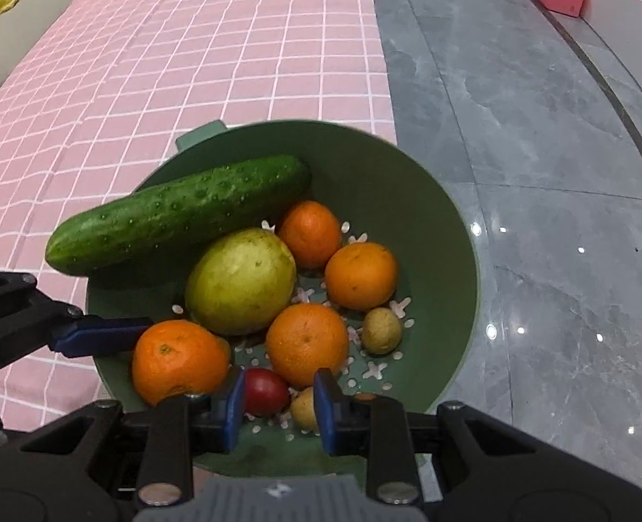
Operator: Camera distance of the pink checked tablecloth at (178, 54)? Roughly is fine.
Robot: Roughly 44 cm.
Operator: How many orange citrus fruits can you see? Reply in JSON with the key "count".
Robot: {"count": 4}
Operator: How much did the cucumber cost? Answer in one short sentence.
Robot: I can't tell the cucumber's price from the photo.
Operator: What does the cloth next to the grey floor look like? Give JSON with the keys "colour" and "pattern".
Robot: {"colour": "pink", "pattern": "white grid lines"}
